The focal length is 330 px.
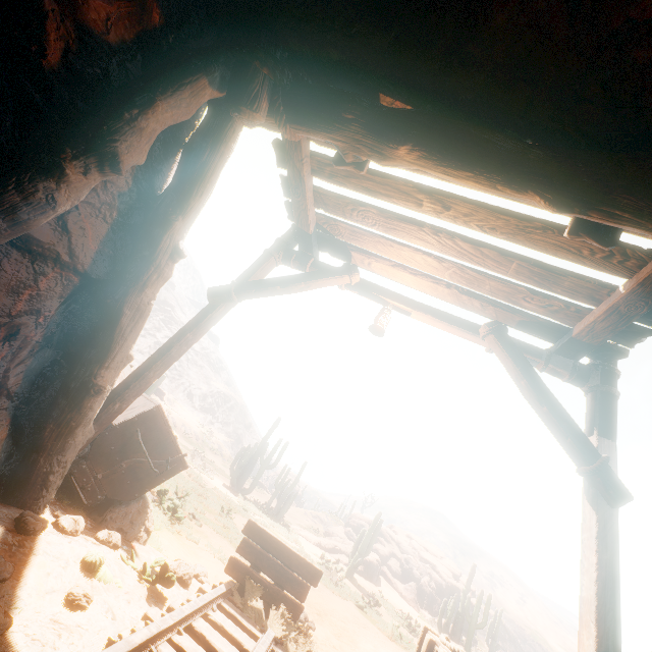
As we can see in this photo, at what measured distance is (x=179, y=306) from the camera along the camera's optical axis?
212 feet

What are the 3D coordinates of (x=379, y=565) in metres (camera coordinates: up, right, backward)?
(-16.90, 3.77, -22.97)

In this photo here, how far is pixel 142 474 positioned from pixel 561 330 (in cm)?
561

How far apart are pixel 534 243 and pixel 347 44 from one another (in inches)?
96.8

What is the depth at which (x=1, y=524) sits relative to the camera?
2465 millimetres

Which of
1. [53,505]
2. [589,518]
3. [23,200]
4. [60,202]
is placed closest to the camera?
[23,200]

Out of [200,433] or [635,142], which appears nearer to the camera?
[635,142]

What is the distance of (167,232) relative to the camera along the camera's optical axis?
3088 millimetres

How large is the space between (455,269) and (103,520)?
17.5 feet

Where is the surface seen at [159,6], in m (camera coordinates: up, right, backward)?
(2.36, -1.23, -2.41)

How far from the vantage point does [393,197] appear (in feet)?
12.1

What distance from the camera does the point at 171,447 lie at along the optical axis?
4516 millimetres

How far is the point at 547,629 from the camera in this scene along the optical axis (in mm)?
60969

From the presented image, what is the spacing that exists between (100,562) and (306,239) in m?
4.25

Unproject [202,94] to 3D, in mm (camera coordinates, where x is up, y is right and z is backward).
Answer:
(1986, -1060, -2793)

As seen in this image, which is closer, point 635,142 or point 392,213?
point 635,142

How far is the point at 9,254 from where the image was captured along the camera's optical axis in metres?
2.33

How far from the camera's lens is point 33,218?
6.78ft

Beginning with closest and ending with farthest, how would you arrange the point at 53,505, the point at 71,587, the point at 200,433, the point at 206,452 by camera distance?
1. the point at 71,587
2. the point at 53,505
3. the point at 206,452
4. the point at 200,433

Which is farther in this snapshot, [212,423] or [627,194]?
[212,423]

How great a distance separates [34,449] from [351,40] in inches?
170

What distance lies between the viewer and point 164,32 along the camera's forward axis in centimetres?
255

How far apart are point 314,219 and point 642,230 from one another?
346 cm
